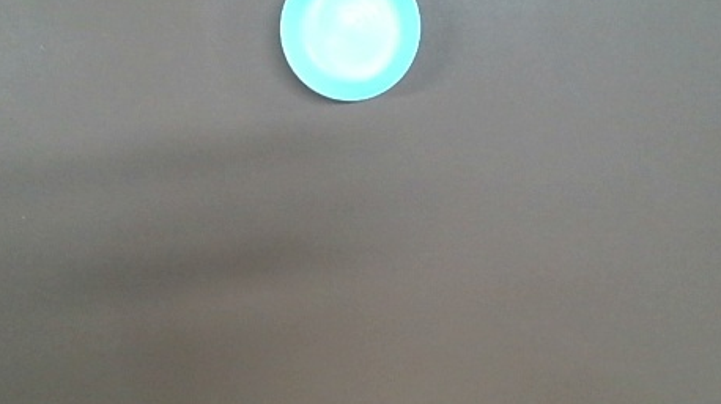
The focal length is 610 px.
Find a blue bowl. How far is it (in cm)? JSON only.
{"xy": [351, 29], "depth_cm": 55.2}
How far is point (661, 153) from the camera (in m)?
0.581
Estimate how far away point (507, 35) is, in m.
0.556
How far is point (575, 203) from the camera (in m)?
0.598
